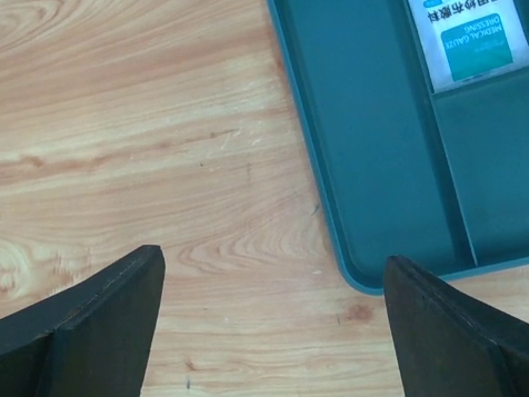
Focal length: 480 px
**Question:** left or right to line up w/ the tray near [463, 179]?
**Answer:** right

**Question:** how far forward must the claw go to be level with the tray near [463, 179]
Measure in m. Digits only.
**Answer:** 0.124

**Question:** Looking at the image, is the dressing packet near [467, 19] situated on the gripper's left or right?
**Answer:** right

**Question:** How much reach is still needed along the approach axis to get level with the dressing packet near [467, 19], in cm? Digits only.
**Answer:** 19.2

